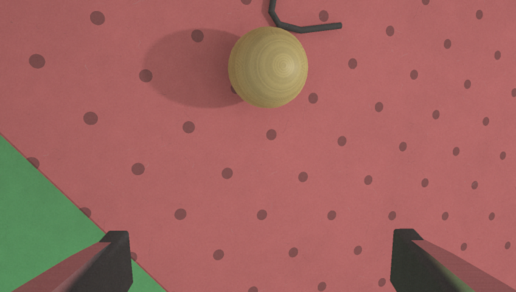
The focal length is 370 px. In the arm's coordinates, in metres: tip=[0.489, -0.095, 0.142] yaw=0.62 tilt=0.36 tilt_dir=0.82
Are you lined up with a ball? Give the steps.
Ball: at (268, 67)
Spot straight below the gripper: (171, 148)
Offset right in the picture ≈ 0.066 m
Offset up in the picture ≈ 0.067 m
Picture right, in the arm's axes = (cos(yaw), sin(yaw)) = (cos(0.62), sin(0.62)) = (0.814, 0.581)
Picture up, in the arm's axes = (-sin(yaw), cos(yaw)) = (-0.581, 0.814)
Move = offset right × picture right + offset up × picture up = 0.066 × (0.814, 0.581) + 0.067 × (-0.581, 0.814) = (0.015, 0.093) m
Target = tip + move = (0.489, -0.095) + (0.015, 0.093) = (0.504, -0.002) m
Length of the move = √(0.015² + 0.093²) = 0.094 m
Lined up (within 0.02 m)? 0.094 ≥ 0.02, so no
